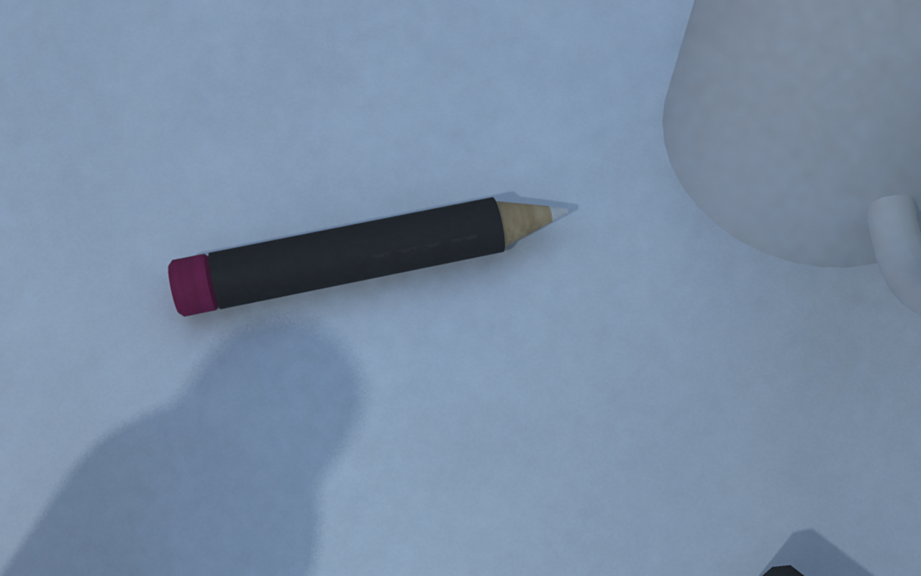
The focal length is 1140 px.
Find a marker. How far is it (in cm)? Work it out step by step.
Pixel: (351, 253)
Endpoints: (170, 289), (567, 210)
Apparent size = √((567 − 170)² + (289 − 210)²) = 405 px
Physical size ≈ 9.1 cm
Depth = focal length × physical size / apparent size = 1140 × 9.1 / 405 = 25.6 cm
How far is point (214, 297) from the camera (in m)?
0.250
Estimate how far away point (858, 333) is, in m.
0.258
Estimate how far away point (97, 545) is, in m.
0.234
